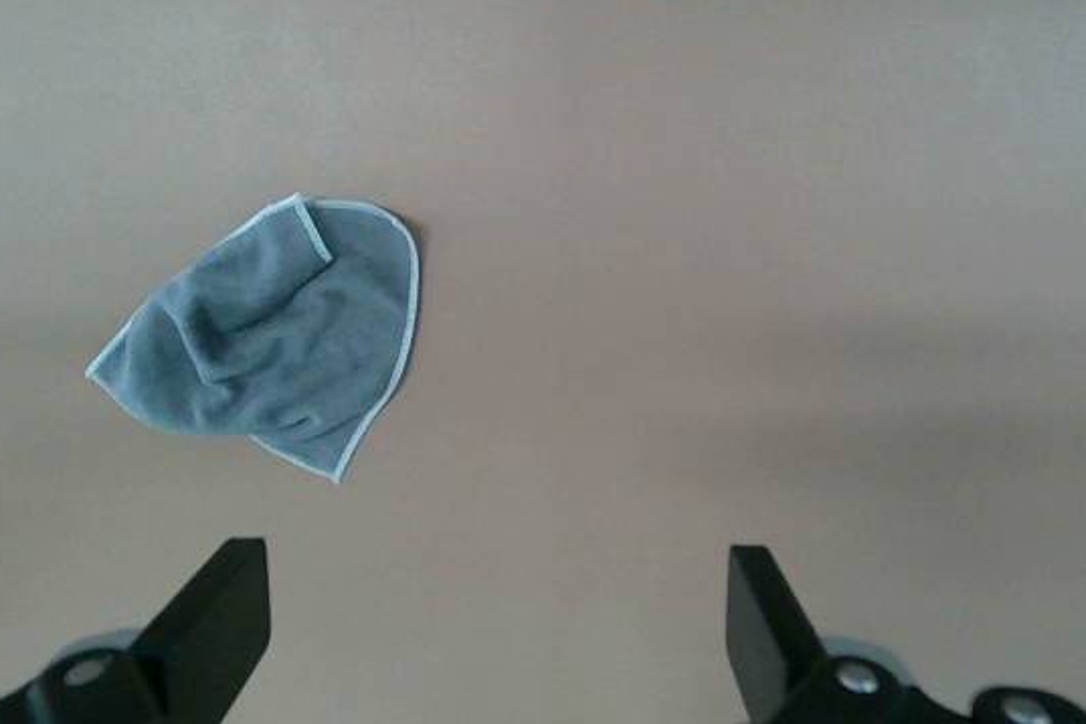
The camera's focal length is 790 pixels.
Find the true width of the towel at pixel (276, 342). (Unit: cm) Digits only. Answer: 18.6
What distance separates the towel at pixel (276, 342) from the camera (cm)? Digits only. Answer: 57.7
